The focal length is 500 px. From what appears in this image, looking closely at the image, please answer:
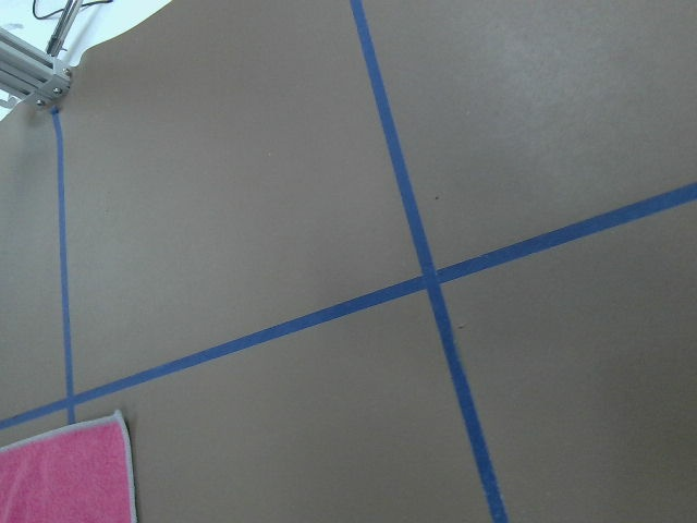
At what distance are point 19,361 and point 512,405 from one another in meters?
0.533

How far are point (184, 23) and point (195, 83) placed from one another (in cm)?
8.3

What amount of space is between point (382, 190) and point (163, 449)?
29.5cm

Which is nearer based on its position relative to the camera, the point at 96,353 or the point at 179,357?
the point at 179,357

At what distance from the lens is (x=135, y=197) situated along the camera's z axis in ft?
1.722

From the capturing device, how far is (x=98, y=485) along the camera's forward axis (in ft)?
1.517

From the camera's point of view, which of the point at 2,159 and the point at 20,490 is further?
the point at 2,159

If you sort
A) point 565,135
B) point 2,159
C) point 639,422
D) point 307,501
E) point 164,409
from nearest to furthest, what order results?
point 639,422
point 565,135
point 307,501
point 164,409
point 2,159

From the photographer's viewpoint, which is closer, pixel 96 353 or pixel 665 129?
pixel 665 129

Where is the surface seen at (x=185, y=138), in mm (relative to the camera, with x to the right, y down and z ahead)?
(-165, -122, 508)

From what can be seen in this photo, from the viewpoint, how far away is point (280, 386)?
39.9 cm

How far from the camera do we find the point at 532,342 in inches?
12.60

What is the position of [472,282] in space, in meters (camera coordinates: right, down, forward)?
(0.085, 0.016, 0.346)

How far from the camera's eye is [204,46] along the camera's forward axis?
52.4 cm

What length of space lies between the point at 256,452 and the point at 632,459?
26.2cm

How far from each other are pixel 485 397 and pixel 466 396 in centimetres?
1.2

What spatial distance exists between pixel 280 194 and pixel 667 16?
0.306 meters

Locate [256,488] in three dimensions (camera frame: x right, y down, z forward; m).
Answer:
(-0.072, 0.178, 0.390)

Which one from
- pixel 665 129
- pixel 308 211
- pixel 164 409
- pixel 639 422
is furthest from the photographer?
pixel 164 409

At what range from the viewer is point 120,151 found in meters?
0.553

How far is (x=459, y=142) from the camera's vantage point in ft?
1.218

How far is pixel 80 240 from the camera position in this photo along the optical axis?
55.4 cm

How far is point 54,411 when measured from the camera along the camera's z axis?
51.7 centimetres
